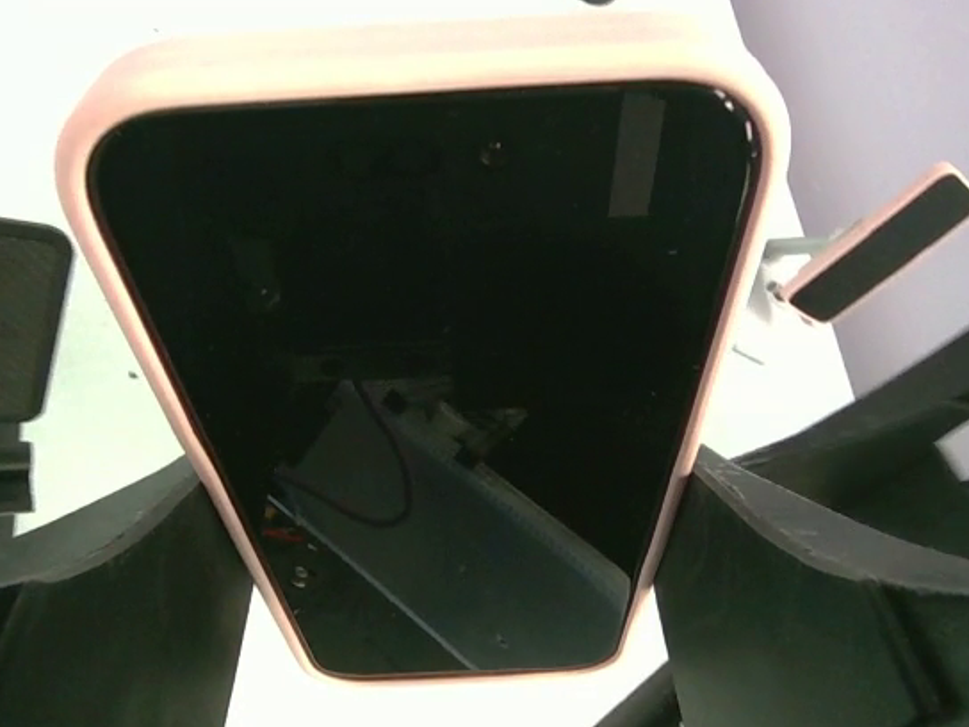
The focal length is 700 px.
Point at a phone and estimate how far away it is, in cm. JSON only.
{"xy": [426, 273], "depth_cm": 8.9}
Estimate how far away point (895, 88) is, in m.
0.707
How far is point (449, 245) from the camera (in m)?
0.087
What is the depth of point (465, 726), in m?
0.068
